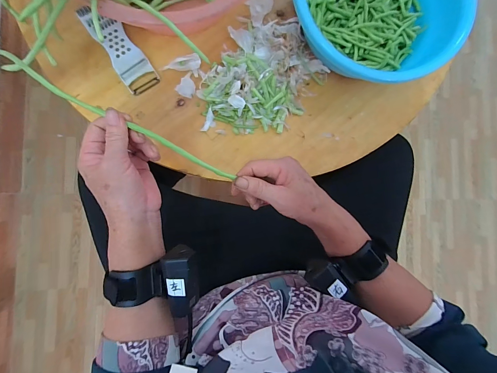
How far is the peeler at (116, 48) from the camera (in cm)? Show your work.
Opposite edges: (87, 6), (146, 91)
Real size ≈ 17.6 cm
Apparent size = √((146 - 87)² + (91 - 6)²) = 103 px
Focal length ≈ 270 px
Distance = focal length × real size / apparent size = 270 × 17.6 / 103 = 46.1 cm
